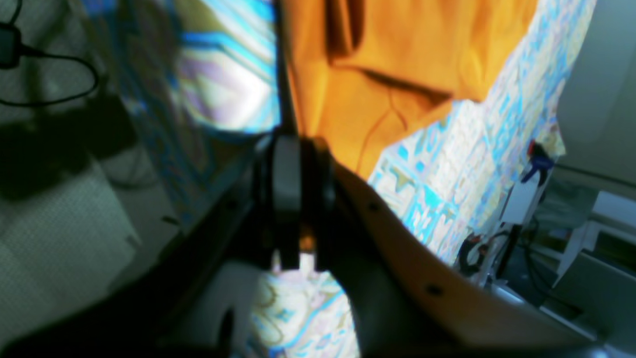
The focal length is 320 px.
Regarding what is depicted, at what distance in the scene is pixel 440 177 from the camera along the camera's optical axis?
0.964ft

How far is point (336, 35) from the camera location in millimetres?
110

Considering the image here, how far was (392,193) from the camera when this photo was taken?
21.9cm

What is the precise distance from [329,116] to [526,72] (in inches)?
14.90

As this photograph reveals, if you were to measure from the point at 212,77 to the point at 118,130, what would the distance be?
0.817 metres

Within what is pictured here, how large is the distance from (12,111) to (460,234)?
2.831 feet

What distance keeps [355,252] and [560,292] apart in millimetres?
1363

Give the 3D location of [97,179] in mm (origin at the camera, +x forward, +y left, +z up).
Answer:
(767, 556, -1)

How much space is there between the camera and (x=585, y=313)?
1.101m

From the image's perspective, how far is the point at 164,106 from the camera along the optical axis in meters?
0.123

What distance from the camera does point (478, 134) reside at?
0.336 meters

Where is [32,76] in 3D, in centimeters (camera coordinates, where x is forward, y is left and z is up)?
(60.5, 57.8, 20.9)

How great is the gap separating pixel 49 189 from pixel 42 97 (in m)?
0.213

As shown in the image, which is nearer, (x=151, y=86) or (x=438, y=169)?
(x=151, y=86)

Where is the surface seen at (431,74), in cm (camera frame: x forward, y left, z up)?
(16.3, -5.6, 5.2)

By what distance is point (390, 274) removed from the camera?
6.2 cm

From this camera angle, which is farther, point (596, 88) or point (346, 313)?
point (596, 88)

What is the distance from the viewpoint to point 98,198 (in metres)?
0.785

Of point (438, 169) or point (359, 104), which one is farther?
point (438, 169)

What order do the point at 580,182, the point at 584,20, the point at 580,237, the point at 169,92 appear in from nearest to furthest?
the point at 169,92, the point at 584,20, the point at 580,182, the point at 580,237

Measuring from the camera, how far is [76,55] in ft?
2.117

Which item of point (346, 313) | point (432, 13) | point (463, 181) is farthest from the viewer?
point (463, 181)

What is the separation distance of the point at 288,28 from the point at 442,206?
0.940 feet
